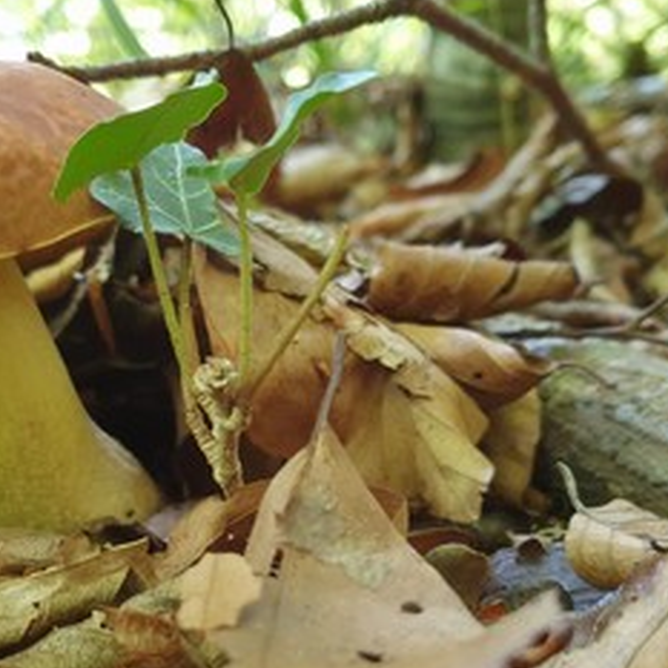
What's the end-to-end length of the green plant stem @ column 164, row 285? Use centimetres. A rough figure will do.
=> Around 4 centimeters long.
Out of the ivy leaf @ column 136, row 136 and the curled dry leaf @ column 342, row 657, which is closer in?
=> Going with the curled dry leaf.
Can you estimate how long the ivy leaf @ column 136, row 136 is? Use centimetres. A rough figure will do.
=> My estimate is 3 centimeters.
